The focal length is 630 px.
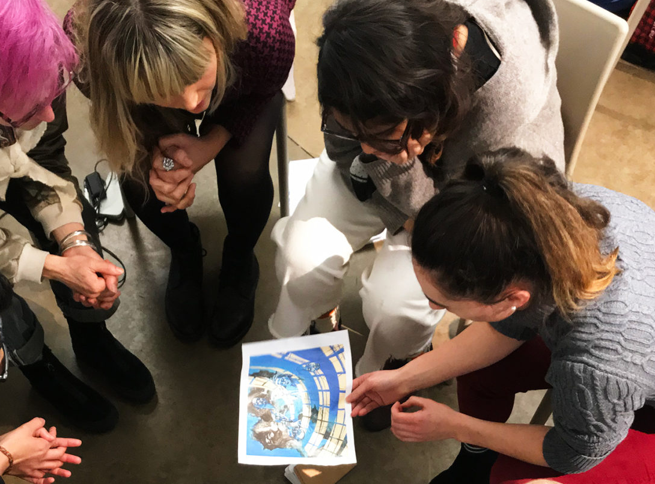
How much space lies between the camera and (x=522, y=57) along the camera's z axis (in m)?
1.18

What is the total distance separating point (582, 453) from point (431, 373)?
1.27ft

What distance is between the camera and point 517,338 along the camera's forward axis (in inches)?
48.8

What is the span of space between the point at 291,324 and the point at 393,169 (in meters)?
0.51

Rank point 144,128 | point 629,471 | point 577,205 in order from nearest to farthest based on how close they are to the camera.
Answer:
1. point 577,205
2. point 629,471
3. point 144,128

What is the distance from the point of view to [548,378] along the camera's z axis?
106 centimetres

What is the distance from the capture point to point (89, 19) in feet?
3.66

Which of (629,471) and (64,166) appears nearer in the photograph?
(629,471)

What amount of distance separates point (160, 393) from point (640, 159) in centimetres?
180

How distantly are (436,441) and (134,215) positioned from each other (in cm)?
115

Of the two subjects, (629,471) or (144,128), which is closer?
(629,471)

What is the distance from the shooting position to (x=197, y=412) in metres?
1.72

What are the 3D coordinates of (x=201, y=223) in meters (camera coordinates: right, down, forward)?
(-0.41, -0.06, 2.05)

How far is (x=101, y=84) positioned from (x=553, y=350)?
95cm

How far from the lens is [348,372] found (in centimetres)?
143

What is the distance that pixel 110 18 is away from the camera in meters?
1.08

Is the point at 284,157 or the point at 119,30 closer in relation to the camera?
the point at 119,30

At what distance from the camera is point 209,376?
177cm

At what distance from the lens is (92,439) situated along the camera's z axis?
1.66 metres

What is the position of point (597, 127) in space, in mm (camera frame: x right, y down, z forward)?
(990, -424, 2339)

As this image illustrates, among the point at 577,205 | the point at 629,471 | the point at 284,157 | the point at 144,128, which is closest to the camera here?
the point at 577,205

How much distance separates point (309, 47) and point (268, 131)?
108 centimetres

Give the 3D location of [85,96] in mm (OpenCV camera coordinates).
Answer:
(-524, -314, 1335)
